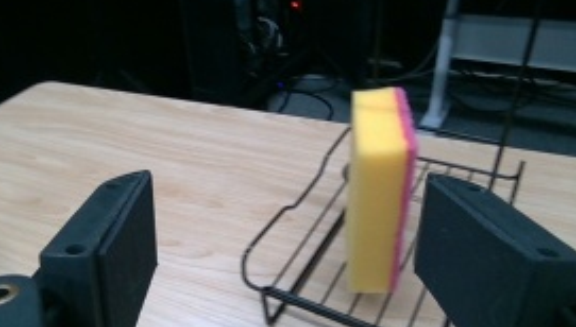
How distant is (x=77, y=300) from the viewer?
0.215 feet

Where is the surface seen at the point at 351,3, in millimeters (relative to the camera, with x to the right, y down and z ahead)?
(249, -640, 1912)

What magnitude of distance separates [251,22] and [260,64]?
172 mm

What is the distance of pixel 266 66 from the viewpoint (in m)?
1.98

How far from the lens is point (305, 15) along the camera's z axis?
210.4cm

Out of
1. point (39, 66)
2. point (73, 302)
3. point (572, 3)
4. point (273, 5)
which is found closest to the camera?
point (73, 302)

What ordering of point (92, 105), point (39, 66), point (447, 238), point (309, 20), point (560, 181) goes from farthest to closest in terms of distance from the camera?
point (309, 20)
point (39, 66)
point (92, 105)
point (560, 181)
point (447, 238)

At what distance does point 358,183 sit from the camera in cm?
24.8

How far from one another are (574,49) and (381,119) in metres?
1.50

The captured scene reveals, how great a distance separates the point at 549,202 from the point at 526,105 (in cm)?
159.3

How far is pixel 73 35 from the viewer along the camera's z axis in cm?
148.4

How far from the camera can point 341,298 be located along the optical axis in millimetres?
337

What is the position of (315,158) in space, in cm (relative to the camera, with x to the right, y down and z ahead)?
(2.8, -0.5, 49.0)

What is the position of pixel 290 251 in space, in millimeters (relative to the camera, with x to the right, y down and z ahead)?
(1, 73, 379)

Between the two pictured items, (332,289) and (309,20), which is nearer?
(332,289)

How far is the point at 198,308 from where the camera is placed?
1.098ft

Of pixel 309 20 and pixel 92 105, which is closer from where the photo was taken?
pixel 92 105

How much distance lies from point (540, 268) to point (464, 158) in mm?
422

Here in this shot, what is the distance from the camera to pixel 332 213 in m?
0.42

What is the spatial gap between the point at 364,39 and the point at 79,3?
3.562 feet

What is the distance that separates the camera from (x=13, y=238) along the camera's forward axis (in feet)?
1.36

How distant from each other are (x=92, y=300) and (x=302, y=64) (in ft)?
6.98

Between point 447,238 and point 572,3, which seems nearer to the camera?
point 447,238
